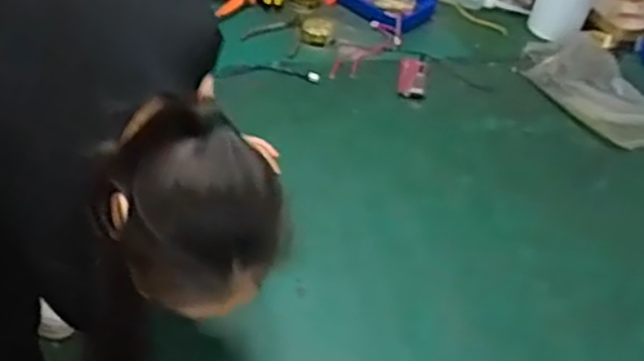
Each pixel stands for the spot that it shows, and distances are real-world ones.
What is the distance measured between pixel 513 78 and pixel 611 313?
2.043ft

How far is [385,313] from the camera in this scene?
1007 mm

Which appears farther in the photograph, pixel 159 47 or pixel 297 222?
pixel 297 222

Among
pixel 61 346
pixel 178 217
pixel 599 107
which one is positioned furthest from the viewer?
pixel 61 346

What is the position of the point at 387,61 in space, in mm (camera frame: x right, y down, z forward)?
(125, -228, 1502)

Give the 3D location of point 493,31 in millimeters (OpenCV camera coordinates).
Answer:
(357, -312, 1660)

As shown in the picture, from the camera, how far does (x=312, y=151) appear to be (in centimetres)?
127.2

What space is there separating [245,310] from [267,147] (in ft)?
0.926

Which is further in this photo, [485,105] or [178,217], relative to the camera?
[485,105]

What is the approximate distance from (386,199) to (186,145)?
0.509m

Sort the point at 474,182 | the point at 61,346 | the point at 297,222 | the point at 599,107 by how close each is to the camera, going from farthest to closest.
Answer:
the point at 61,346 > the point at 599,107 > the point at 474,182 > the point at 297,222

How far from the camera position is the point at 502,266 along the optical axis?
110.8cm

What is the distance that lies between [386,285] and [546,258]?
250mm

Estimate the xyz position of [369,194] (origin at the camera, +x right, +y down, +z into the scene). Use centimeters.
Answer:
(7.3, 2.1, 121.5)

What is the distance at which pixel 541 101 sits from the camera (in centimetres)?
148.1

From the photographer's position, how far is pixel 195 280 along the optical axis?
750mm

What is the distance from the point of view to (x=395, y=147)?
1.311 metres

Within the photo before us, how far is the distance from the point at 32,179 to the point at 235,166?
1.689 ft

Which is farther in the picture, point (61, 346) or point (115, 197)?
point (61, 346)

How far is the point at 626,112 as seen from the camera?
1362 millimetres

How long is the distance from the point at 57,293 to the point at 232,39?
22.77 inches

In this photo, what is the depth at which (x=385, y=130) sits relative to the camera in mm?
1344

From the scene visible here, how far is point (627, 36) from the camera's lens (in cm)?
165.7
